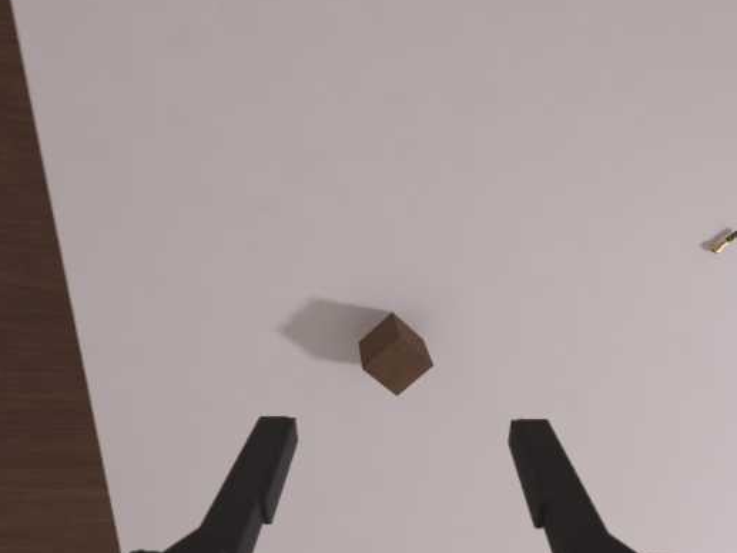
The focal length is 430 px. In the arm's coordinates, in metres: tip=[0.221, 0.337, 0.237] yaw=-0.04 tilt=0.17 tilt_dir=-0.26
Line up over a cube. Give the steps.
Cube: pixel (394, 354)
Spot straight below the gripper: (365, 271)
Offset right in the picture ≈ 0.014 m
Offset up in the picture ≈ -0.041 m
Picture right, in the arm's axes = (cos(yaw), sin(yaw)) = (cos(-0.04), sin(-0.04)) = (0.999, -0.040)
Picture up, in the arm's axes = (-sin(yaw), cos(yaw)) = (0.040, 0.999)
Move = offset right * picture right + offset up * picture up = 0.014 * (0.999, -0.040) + (-0.041) * (0.040, 0.999) = (0.012, -0.042) m
Target = tip + move = (0.221, 0.337) + (0.012, -0.042) = (0.233, 0.295) m
Distance to move = sqrt(0.012^2 + (-0.042)^2) = 0.044 m
Lined up before moving (within 0.02 m)? 0.044 >= 0.02, so no
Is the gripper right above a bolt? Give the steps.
Bolt: pixel (723, 243)
Spot straight below the gripper: (365, 271)
Offset right in the picture ≈ 0.245 m
Offset up in the picture ≈ 0.008 m
Picture right, in the arm's axes = (cos(yaw), sin(yaw)) = (cos(-0.04), sin(-0.04)) = (0.999, -0.040)
Picture up, in the arm's axes = (-sin(yaw), cos(yaw)) = (0.040, 0.999)
Move = offset right * picture right + offset up * picture up = 0.245 * (0.999, -0.040) + 0.008 * (0.040, 0.999) = (0.245, -0.002) m
Target = tip + move = (0.221, 0.337) + (0.245, -0.002) = (0.466, 0.335) m
Distance to move = sqrt(0.245^2 + (-0.002)^2) = 0.245 m
Lined up (within 0.02 m)? 0.245 >= 0.02, so no
